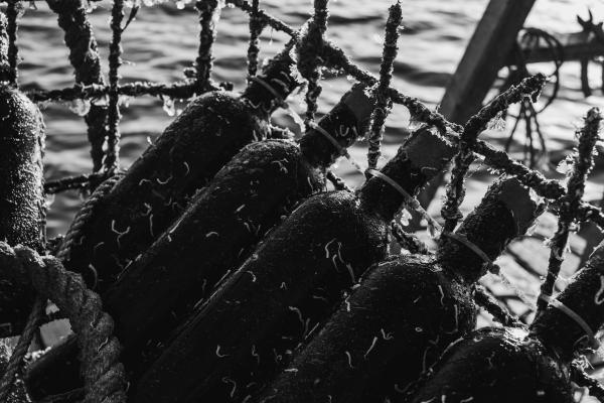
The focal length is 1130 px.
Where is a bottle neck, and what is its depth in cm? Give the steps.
Location: (488, 230)
Edge pixels: (449, 270), (527, 189)
Size in the image = √((527 − 449)² + (270 − 189)²) = 112 px
Real size ≈ 7.0 cm
Distance from the camera = focal length × real size / size in the image = 1130 × 7.0 / 112 = 70.6 cm
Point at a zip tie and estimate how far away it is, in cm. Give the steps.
Location: (408, 199)
Edge pixels: (367, 169), (442, 230)
Size in the image = √((442 − 367)² + (230 − 169)²) = 97 px
Real size ≈ 6.3 cm
Distance from the camera = focal length × real size / size in the image = 1130 × 6.3 / 97 = 73.4 cm
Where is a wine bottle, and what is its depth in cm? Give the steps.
Location: (211, 236)
Edge pixels: (36, 396), (365, 94)
Size in the image = √((365 − 36)² + (396 − 94)²) = 447 px
Real size ≈ 30.4 cm
Distance from the camera = focal length × real size / size in the image = 1130 × 30.4 / 447 = 76.9 cm
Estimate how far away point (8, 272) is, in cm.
78.0
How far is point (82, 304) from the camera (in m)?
0.763
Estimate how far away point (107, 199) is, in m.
0.819
